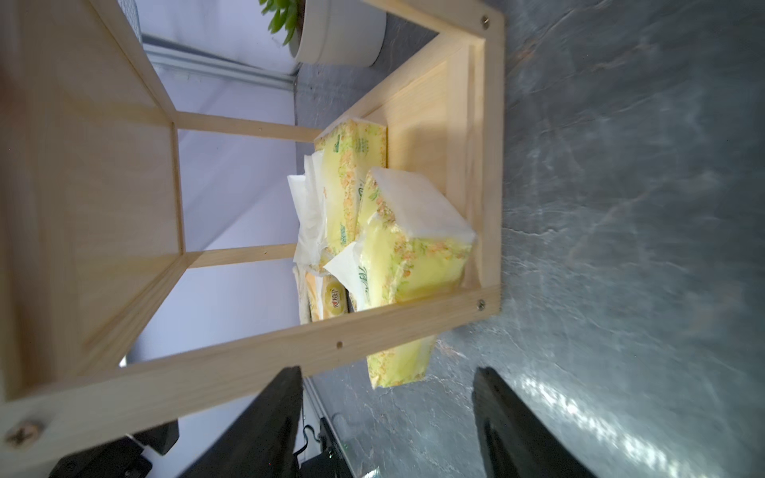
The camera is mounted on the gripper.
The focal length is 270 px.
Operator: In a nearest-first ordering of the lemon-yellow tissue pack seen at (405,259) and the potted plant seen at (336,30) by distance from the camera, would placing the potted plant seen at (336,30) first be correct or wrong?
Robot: wrong
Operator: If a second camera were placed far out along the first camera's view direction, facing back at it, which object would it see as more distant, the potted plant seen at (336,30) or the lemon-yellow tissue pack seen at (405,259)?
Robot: the lemon-yellow tissue pack
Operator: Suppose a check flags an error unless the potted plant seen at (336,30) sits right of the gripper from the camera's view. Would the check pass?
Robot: no
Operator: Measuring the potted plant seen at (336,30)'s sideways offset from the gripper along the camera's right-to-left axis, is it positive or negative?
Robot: positive
